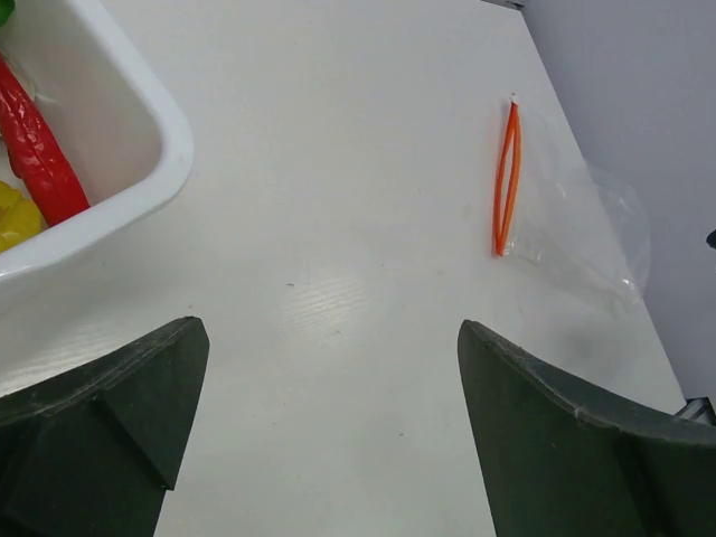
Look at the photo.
The red chilli located at [34, 140], relative to the gripper: left side or right side? Use a full sentence.
To bring the tool in line with the red chilli located at [34, 140], nudge it left.
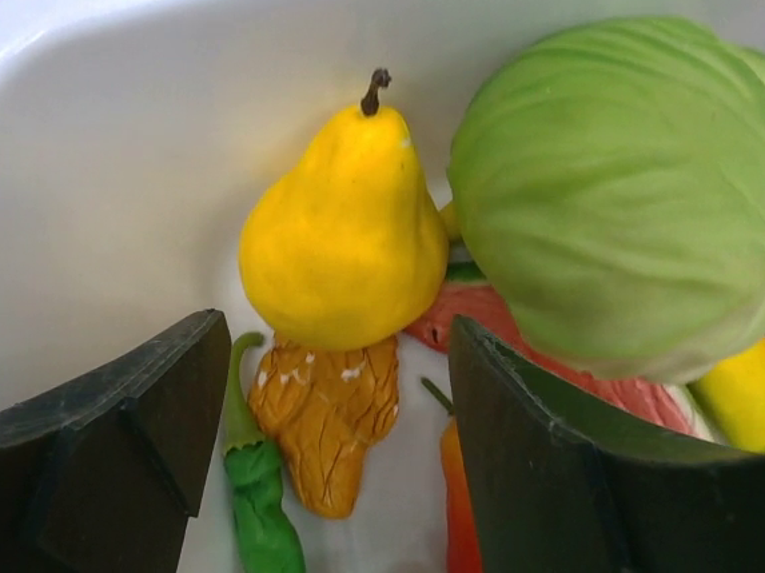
The green chilli, relative to the gripper: left side or right side? Use a full sentence.
To bring the tool in line with the green chilli, nudge it left.
